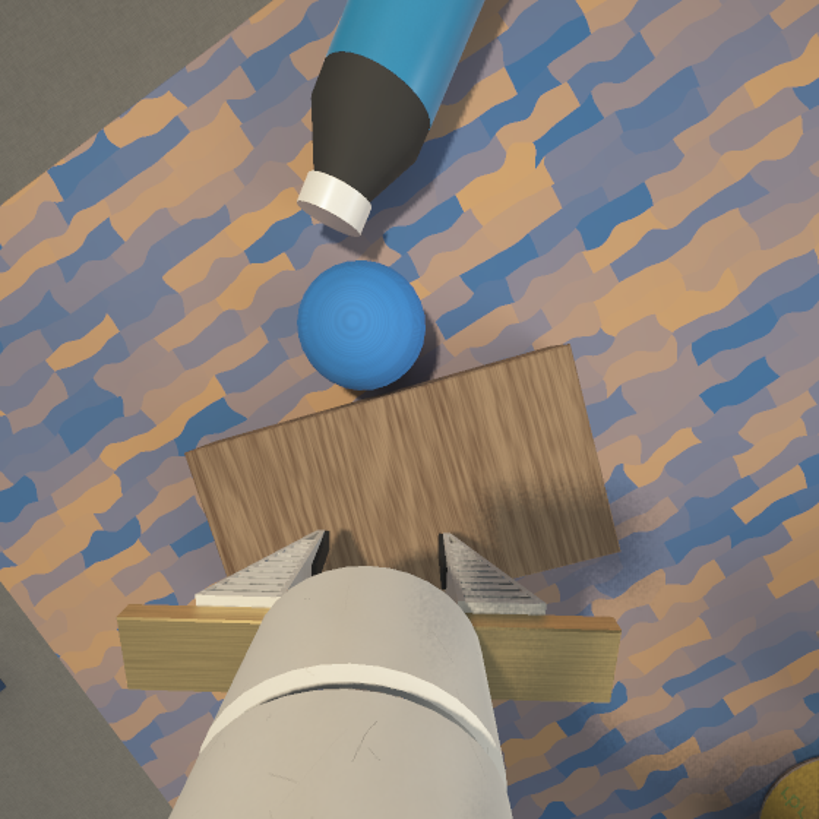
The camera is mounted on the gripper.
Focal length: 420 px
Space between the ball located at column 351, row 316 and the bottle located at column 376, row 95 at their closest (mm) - 13 mm
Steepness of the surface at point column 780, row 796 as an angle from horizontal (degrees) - 89 deg
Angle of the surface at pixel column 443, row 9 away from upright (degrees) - 49 deg
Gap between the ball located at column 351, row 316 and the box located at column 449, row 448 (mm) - 4 mm
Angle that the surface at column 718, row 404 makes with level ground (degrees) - 0 deg
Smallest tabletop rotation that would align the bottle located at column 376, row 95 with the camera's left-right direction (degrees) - 66 deg
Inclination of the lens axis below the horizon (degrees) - 83 deg
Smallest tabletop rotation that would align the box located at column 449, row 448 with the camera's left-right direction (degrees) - 16 deg
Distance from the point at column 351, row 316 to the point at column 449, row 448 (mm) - 73 mm
